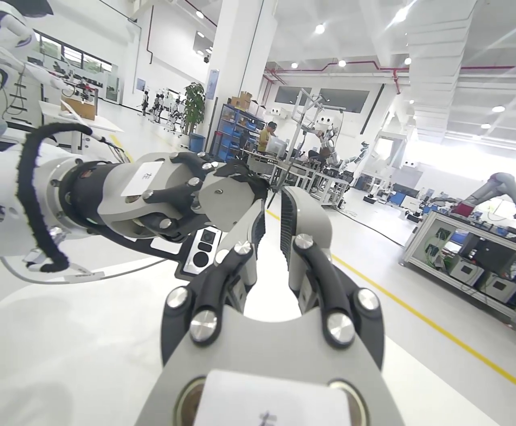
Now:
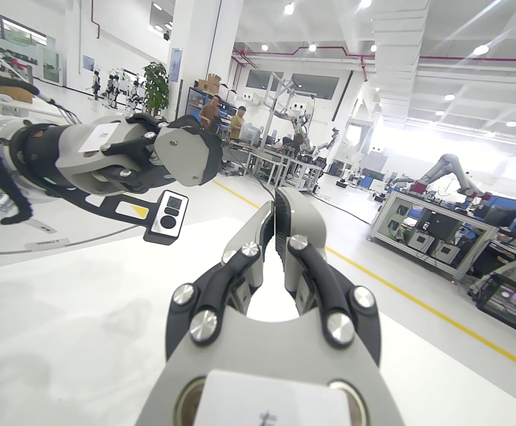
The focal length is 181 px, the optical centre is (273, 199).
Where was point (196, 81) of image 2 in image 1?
[229, 98]
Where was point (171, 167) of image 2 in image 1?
[212, 215]
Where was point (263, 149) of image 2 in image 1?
[288, 162]
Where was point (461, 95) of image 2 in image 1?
[512, 106]
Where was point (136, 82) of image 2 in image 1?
[178, 100]
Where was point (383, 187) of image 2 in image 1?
[417, 205]
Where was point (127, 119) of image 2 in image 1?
[171, 158]
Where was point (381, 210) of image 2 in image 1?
[416, 232]
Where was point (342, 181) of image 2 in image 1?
[370, 197]
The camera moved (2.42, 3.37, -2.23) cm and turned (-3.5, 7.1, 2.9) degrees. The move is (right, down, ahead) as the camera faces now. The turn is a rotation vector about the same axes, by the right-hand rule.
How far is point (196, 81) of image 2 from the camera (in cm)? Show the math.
Match in image 1: (229, 98)
Lens distortion: small
Without the rotation = (229, 98) rotated by (3.5, -7.1, -2.9) degrees = (196, 81)
Parallax in x = 196 − 196 = 0 px, too small to triangulate
Depth by eye ≈ 459.8 cm
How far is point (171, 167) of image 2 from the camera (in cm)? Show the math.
Match in image 1: (212, 215)
Lens distortion: small
Without the rotation = (212, 215) rotated by (3.5, -7.1, -2.9) degrees = (187, 208)
Parallax in y = 208 − 167 = 41 px
Pixels from centre = 208 − 199 = 9 px
Depth = (focal length × move down − pixels from centre × move ahead) / parallax = (181 × 3.37 − 9 × (-2.23)) / 41 = (609.97 − (-20.07)) / 41 = 630.04 / 41 = 15.4 cm
